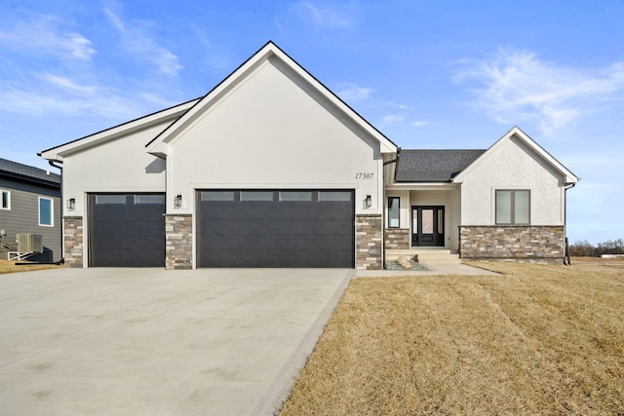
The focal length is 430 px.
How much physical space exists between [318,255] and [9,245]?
609 inches

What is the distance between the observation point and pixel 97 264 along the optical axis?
52.5ft

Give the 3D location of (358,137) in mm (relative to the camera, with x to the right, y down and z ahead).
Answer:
(1530, -2319, 14305)

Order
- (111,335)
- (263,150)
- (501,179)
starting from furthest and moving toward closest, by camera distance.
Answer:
(501,179) > (263,150) > (111,335)

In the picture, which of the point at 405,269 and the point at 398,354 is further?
the point at 405,269

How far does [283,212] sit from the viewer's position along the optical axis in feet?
48.5

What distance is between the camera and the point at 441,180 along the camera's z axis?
18.9 metres

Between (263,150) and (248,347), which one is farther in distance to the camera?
(263,150)

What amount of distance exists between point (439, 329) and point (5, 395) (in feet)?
17.2

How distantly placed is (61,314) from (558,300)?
370 inches

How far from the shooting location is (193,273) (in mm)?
13836

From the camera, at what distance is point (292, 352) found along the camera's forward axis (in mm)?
5223

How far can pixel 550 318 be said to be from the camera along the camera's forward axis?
7.21m

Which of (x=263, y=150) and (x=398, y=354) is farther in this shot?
(x=263, y=150)

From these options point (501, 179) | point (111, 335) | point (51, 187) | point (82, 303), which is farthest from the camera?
point (51, 187)

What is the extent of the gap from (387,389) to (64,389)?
306 cm

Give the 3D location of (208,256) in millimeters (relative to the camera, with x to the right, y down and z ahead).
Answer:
(-3622, 1700, 15102)

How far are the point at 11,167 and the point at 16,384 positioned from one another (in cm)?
2172

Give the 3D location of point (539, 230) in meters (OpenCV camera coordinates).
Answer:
(9.42, 0.93, 17.91)

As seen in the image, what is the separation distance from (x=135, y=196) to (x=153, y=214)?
3.20 feet

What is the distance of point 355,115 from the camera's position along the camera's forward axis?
13945mm

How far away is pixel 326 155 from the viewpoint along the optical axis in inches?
569

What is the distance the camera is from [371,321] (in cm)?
684
